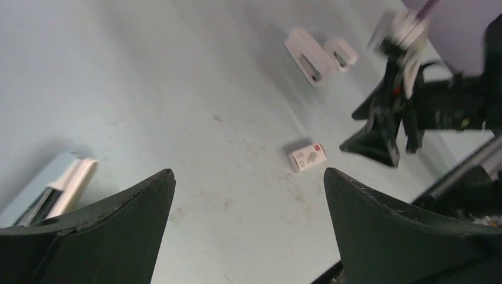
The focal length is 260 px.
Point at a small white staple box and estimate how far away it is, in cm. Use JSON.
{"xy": [307, 157], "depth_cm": 39.0}
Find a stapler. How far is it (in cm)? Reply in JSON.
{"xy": [46, 199], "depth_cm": 25.8}
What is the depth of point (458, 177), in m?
0.496
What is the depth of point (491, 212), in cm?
42.7
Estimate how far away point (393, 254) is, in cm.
7.6
